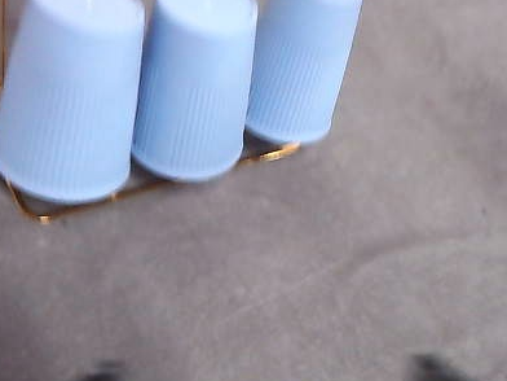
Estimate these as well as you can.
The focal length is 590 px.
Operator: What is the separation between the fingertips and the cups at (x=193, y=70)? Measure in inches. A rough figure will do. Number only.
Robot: 10
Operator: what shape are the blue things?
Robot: tapered cylinders, like upside-down cups
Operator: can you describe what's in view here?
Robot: three light blue, ribbed cups sit upside down in a row at the top left, with a thin gold wire frame around their base. the rest of the view is mostly a plain greyish-brown surface. two blurry dark shapes poke in at the bottom edge, probably the gripper's tips.
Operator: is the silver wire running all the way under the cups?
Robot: the wire is gold, not silver
